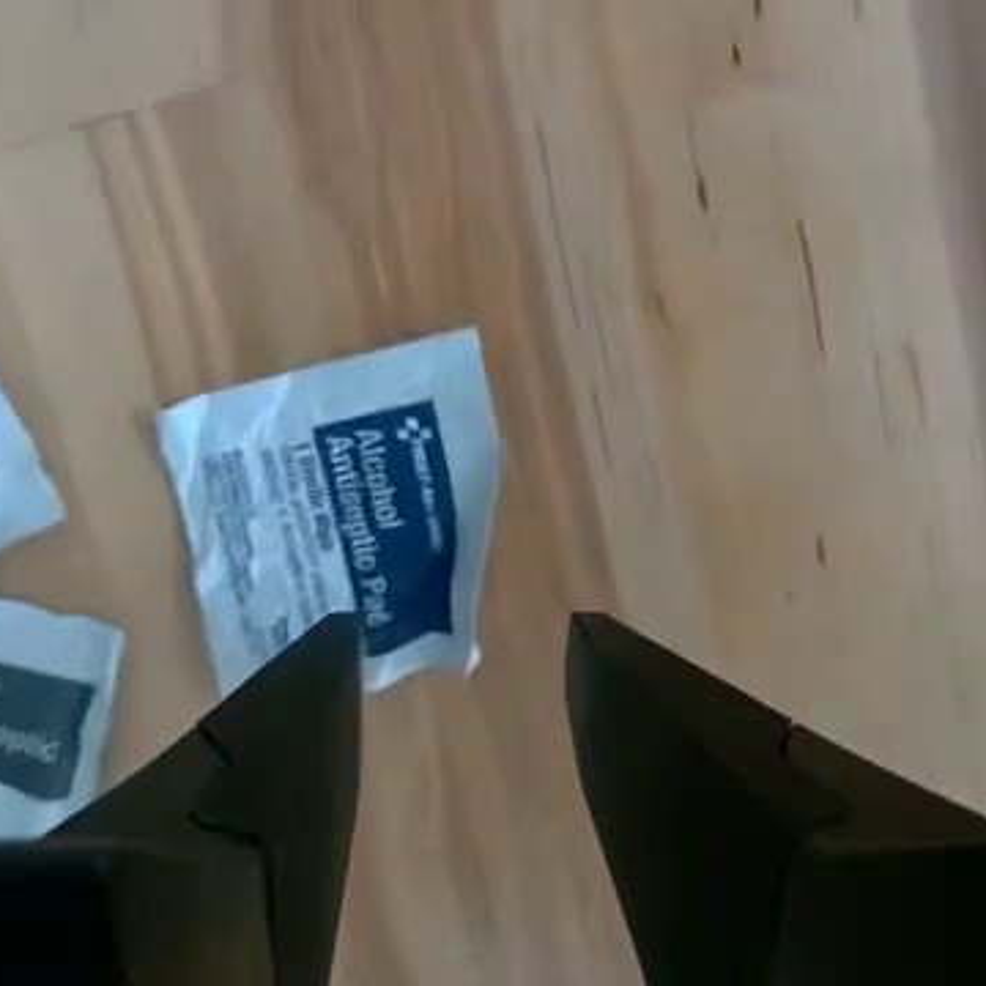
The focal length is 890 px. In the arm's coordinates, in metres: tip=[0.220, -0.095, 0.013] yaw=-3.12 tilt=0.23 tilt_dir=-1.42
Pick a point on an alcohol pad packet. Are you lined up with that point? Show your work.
Alcohol pad packet: at (335, 535)
Where the gripper would land: (468, 586)
Offset right in the image ≈ -0.021 m
Offset up in the image ≈ 0.008 m
Image right, in the arm's axes = (cos(yaw), sin(yaw)) = (cos(-3.12), sin(-3.12)) = (-1.000, -0.022)
Image up, in the arm's axes = (-sin(yaw), cos(yaw)) = (0.022, -1.000)
Move = offset right × image right + offset up × image up = -0.021 × (-1.000, -0.022) + 0.008 × (0.022, -1.000) = (0.021, -0.008) m
Target = tip + move = (0.220, -0.095) + (0.021, -0.008) = (0.241, -0.103) m
Distance to move = √(0.021² + (-0.008)²) = 0.022 m
Lined up (within 0.02 m)? 0.022 ≥ 0.02, so no
